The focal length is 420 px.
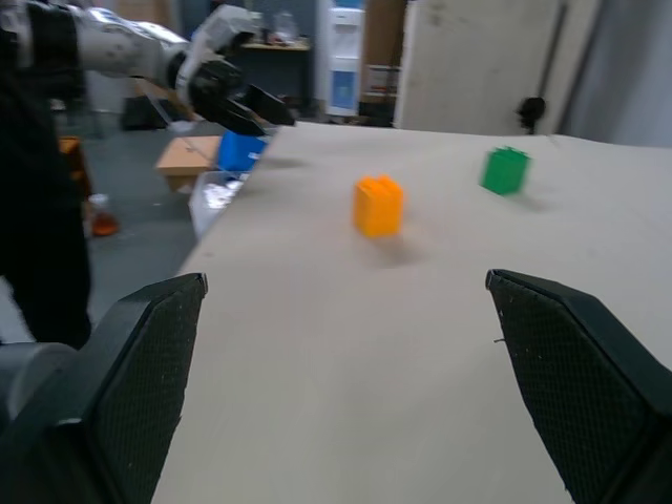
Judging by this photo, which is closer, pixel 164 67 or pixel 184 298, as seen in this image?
pixel 184 298

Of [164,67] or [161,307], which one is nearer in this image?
[161,307]

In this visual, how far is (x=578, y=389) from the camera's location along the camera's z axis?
69mm

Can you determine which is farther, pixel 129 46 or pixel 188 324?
pixel 129 46

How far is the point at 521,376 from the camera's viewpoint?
87 mm

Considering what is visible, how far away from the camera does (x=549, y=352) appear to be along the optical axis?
0.077 meters

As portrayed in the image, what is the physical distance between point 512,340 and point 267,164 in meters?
0.405

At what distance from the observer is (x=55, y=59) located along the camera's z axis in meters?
0.370

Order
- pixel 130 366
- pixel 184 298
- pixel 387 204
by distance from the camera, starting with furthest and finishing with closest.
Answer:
pixel 387 204 → pixel 184 298 → pixel 130 366

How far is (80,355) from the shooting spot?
6.3cm

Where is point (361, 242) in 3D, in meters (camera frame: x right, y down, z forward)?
(0.025, -0.006, 0.333)

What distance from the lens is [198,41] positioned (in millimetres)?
410

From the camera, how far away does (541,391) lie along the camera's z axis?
0.260ft

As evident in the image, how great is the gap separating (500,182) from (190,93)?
0.330 metres

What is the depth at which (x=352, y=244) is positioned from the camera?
330mm

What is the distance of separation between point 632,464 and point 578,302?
27 millimetres

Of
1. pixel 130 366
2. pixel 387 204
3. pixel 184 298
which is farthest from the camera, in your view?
pixel 387 204

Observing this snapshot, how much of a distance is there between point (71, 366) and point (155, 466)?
0.078 feet

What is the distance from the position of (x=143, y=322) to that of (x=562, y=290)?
7.8cm

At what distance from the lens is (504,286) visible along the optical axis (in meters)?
0.097

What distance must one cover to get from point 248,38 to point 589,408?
17.39 inches

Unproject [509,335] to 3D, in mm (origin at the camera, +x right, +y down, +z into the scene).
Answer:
(41, 19, 93)

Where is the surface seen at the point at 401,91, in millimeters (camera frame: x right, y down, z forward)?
(200, -440, 1154)
